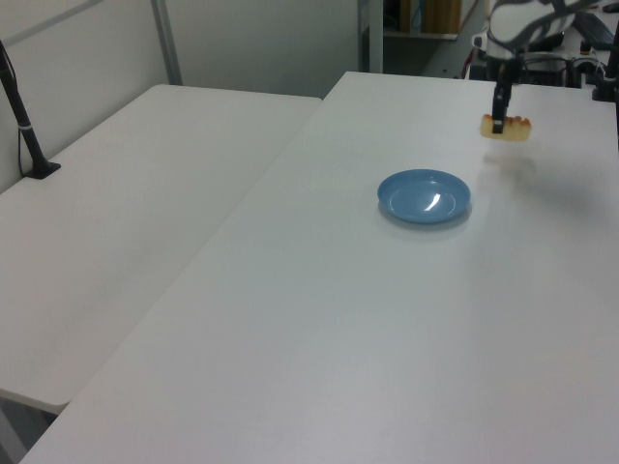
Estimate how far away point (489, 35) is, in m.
1.247
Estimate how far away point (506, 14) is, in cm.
109.3
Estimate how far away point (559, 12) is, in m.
1.025
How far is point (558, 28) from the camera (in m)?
1.136
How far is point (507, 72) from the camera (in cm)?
126.9
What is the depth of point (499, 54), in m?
1.248
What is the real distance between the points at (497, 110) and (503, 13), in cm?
24.8
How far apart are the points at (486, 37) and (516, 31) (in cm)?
18.0
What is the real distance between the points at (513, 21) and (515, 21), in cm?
0.4
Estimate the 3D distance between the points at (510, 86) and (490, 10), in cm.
18.5
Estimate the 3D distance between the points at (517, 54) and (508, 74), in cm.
4.7
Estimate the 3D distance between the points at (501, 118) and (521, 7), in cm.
28.5
